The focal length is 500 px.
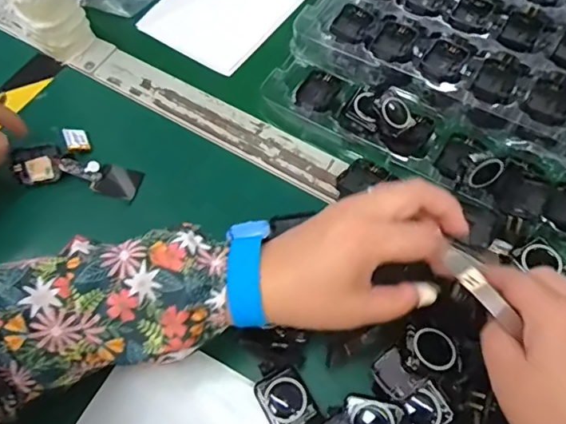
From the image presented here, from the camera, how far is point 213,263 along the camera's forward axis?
0.298 m

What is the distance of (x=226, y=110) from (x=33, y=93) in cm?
19.6

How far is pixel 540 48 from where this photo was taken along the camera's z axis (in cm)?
43.9

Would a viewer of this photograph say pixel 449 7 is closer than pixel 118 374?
No

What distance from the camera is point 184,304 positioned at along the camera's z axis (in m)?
0.284

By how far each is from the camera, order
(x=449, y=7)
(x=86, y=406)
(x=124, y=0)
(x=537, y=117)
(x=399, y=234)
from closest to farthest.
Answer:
(x=399, y=234)
(x=86, y=406)
(x=537, y=117)
(x=449, y=7)
(x=124, y=0)

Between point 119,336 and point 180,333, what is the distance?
1.48 inches

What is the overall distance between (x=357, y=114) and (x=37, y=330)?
0.288m

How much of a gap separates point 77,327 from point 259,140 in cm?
22.8

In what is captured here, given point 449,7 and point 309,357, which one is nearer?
point 309,357

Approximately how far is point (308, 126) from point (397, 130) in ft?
0.257

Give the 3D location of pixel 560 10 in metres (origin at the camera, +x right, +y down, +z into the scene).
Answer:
(0.256, -0.186, 0.458)

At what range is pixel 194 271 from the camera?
29.1cm

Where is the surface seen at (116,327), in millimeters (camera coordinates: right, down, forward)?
(-96, 67, 290)

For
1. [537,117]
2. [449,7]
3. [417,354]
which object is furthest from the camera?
[449,7]

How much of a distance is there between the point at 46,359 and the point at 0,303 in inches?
1.63

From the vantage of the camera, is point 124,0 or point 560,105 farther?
point 124,0

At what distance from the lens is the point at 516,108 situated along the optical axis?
1.354ft

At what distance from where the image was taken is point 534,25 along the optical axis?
453 millimetres

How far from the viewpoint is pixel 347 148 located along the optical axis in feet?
1.418

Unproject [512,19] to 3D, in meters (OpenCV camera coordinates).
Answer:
(0.211, -0.177, 0.458)

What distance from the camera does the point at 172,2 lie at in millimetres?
540

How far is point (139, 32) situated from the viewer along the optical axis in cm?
52.8
